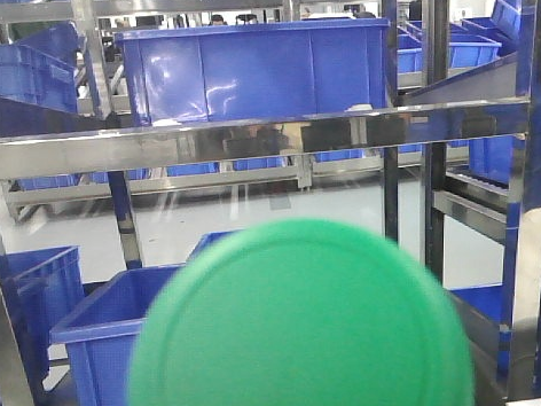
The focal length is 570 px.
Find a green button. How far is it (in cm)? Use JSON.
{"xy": [302, 383], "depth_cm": 7.0}
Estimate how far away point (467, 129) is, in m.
0.642
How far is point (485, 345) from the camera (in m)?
0.917
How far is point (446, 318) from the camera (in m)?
0.073
